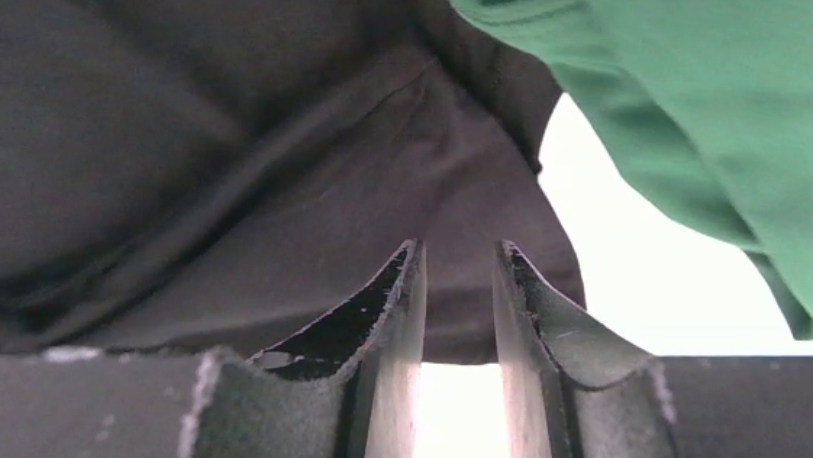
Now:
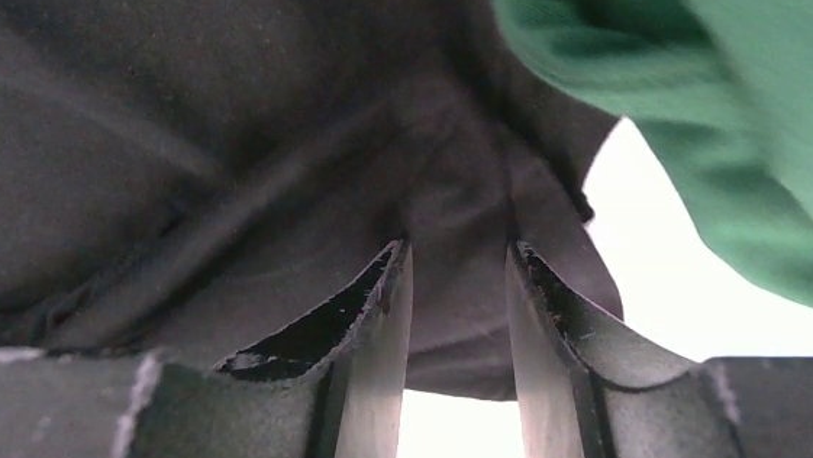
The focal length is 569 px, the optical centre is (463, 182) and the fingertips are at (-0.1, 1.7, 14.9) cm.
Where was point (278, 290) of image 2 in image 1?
[292, 225]
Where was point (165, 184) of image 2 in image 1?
[201, 151]
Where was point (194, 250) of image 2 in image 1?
[224, 197]
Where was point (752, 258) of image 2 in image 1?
[662, 191]
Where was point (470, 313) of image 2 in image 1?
[445, 256]
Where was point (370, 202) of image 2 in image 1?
[362, 155]
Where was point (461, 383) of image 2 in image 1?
[447, 349]
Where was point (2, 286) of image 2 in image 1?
[51, 254]
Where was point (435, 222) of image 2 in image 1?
[415, 173]
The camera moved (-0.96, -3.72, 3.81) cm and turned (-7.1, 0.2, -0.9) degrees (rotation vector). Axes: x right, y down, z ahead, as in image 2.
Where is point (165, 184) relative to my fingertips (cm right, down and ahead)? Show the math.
In image 1: (201, 151)
Lens distortion: small
With the camera's turn undone = (201, 151) rotated by (7.1, -0.2, 0.9) degrees = (196, 75)
Disparity in y = 75 - 184 = -109 px
Pixels from centre = 75 - 182 = -107 px
Depth = (focal length × move down - pixels from centre × move ahead) / disparity = (569 × (-3.72) - (-107) × 3.81) / (-109) = (-2116.68 - (-407.67)) / (-109) = -1709.01 / (-109) = 15.7 cm
Right of the camera = (x - centre x) × depth / focal length = (165 - 463) × 15.7 / 569 = -8.2 cm
Down from the camera = (y - centre y) × depth / focal length = (184 - 182) × 15.7 / 569 = 0.1 cm
From the fingertips = (right, down, depth) - fingertips = (-8.2, 0.1, 15.7) - (-0.1, 1.7, 14.9) = (-8.1, -1.6, 0.8) cm
Would the fingertips close on that exact spot? no
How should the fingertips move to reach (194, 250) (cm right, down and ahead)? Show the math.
In image 1: (224, 197)
Lens distortion: small
With the camera's turn undone = (224, 197) rotated by (7.1, -0.2, 0.9) degrees = (221, 122)
Disparity in y = 122 - 250 = -128 px
Pixels from centre = 122 - 182 = -60 px
Depth = (focal length × move down - pixels from centre × move ahead) / disparity = (569 × (-3.72) - (-60) × 3.81) / (-128) = (-2116.68 - (-228.6)) / (-128) = -1888.08 / (-128) = 14.8 cm
Right of the camera = (x - centre x) × depth / focal length = (194 - 463) × 14.8 / 569 = -7.0 cm
Down from the camera = (y - centre y) × depth / focal length = (250 - 182) × 14.8 / 569 = 1.8 cm
From the fingertips = (right, down, depth) - fingertips = (-7.0, 1.8, 14.8) - (-0.1, 1.7, 14.9) = (-6.9, 0.1, -0.1) cm
Would the fingertips close on that exact spot? no
